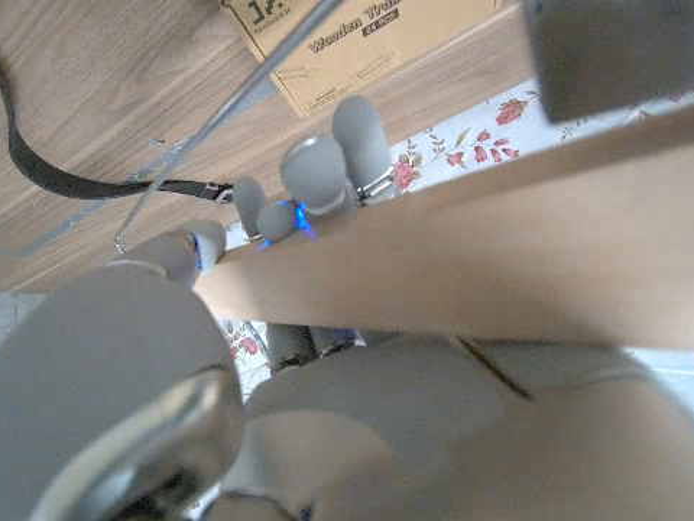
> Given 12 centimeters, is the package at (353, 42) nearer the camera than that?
no
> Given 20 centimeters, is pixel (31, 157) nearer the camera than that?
no
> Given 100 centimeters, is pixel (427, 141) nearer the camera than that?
yes
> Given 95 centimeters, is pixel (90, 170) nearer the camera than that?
yes
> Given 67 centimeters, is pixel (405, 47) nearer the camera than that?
yes
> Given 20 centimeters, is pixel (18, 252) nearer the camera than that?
no
